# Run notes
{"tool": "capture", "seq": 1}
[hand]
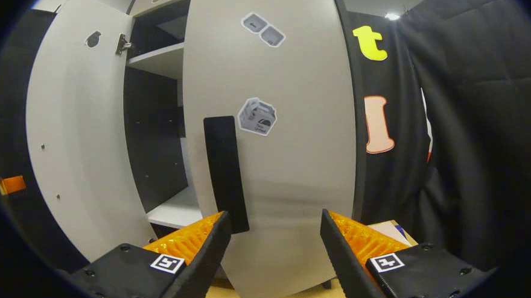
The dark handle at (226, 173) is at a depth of 235 mm.
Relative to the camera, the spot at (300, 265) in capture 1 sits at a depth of 339 mm.
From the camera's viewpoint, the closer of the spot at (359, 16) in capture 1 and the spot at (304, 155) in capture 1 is the spot at (304, 155) in capture 1.
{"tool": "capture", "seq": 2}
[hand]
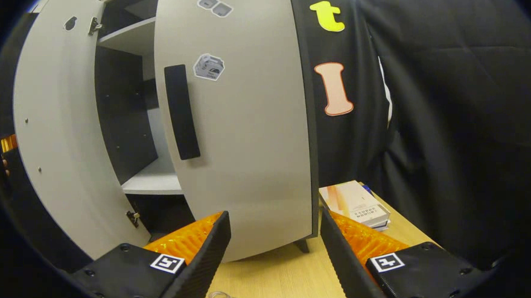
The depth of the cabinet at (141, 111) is 552 mm.
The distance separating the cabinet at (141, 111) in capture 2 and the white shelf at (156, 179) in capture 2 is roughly 290 mm.
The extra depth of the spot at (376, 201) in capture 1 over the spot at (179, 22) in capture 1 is 455 mm.
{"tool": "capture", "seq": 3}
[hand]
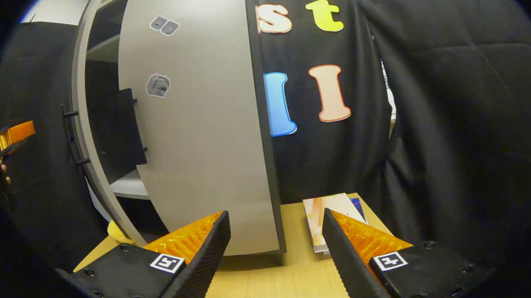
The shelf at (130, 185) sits 454 mm from the camera.
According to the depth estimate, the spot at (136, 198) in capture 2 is 463 mm from the camera.
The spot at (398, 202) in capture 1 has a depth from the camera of 850 mm.
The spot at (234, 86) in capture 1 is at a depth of 258 mm.
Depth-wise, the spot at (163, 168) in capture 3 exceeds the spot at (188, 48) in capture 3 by 66 mm.
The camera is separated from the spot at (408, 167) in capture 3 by 759 mm.
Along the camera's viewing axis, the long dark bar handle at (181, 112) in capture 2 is 251 mm out.
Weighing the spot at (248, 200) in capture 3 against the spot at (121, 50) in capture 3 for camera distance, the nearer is the spot at (121, 50) in capture 3.
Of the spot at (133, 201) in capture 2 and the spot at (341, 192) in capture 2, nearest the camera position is the spot at (133, 201) in capture 2.
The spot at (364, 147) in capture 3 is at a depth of 930 mm.
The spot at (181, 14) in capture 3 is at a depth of 234 mm.
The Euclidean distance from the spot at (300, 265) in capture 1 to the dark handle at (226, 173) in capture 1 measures 299 mm.
